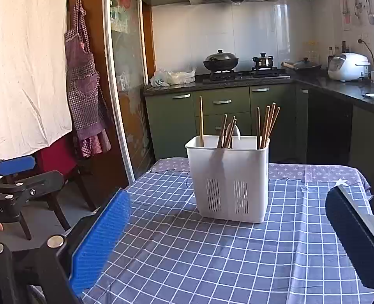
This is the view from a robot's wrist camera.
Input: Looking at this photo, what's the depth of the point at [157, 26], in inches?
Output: 87.7 in
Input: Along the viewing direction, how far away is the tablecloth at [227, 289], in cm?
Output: 30.8 cm
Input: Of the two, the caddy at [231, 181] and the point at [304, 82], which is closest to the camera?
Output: The caddy at [231, 181]
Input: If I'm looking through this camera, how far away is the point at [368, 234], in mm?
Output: 66 mm
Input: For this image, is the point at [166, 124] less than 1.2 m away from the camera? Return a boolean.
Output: False
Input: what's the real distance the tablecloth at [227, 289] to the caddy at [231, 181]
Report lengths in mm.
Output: 186 mm
